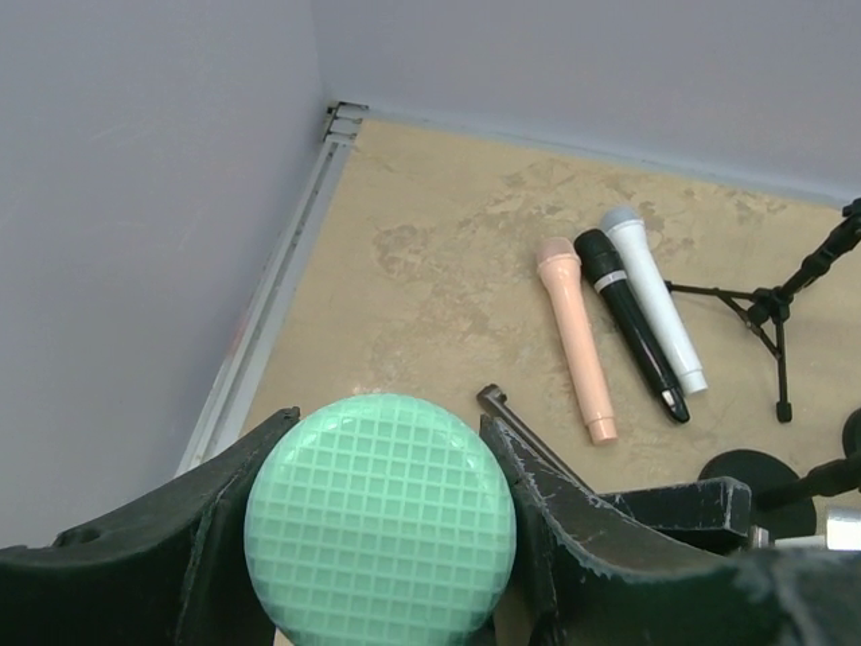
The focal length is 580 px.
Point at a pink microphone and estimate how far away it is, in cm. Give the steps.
Location: (577, 338)
Endpoints: (550, 238), (611, 440)
Span in pixels = √((611 - 550)² + (440 - 238)²) = 211 px
True span ≈ 23.1 cm
Depth = focal length · true span / span in pixels = 580 · 23.1 / 211 = 63.5 cm
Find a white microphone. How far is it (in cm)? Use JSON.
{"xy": [654, 300], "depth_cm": 63.2}
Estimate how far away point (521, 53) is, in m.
0.692
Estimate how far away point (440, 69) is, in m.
0.738
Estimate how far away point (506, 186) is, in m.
0.744
